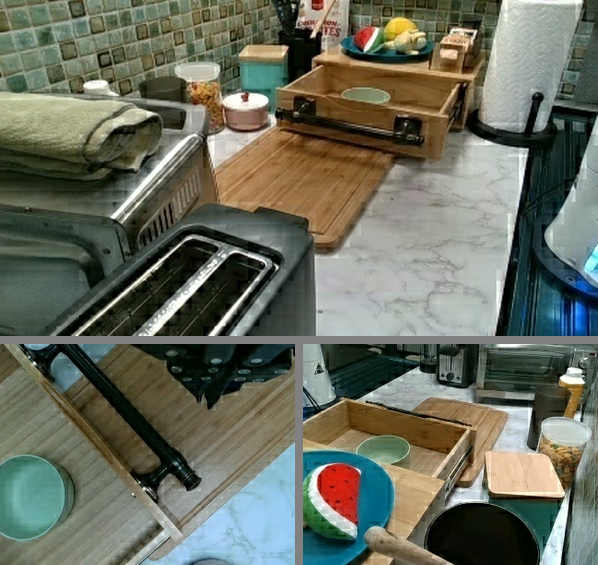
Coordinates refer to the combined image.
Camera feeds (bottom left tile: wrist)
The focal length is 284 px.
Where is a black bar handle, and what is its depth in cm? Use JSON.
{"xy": [130, 417], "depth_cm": 36.7}
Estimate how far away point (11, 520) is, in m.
0.400
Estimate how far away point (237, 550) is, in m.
0.418
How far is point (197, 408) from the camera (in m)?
0.435
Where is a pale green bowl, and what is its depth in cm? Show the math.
Pixel: (26, 496)
Opposite edges: (4, 462), (50, 529)
Size in the image = sqrt((50 - 4)^2 + (529 - 462)^2) = 81 px
True size ≈ 11.1 cm
Distance from the camera = focal length * true size / size in the image = 284 * 11.1 / 81 = 38.9 cm
